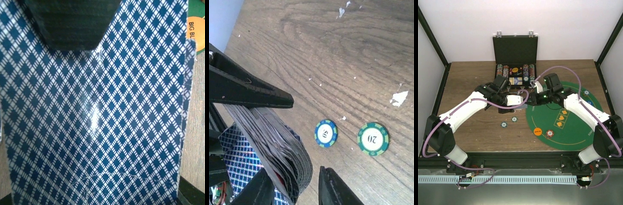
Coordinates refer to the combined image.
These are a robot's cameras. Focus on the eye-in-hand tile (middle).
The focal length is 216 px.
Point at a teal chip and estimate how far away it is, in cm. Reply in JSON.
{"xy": [372, 138], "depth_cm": 26.1}
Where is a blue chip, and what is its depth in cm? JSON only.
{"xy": [326, 132], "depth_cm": 31.2}
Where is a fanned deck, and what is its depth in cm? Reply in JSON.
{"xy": [283, 146], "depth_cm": 10.5}
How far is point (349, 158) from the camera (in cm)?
28.2
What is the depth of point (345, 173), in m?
0.28
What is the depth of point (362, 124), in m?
0.28
